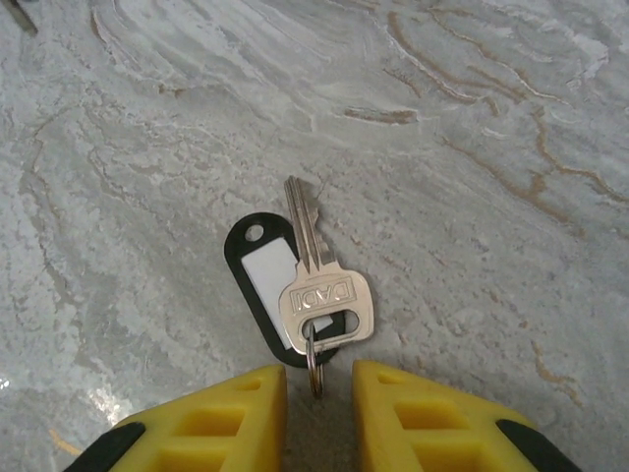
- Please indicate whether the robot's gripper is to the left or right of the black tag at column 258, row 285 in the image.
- right
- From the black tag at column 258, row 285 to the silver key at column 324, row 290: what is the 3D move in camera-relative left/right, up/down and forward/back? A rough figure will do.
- right: 19 millimeters, down: 1 millimeter and back: 3 millimeters
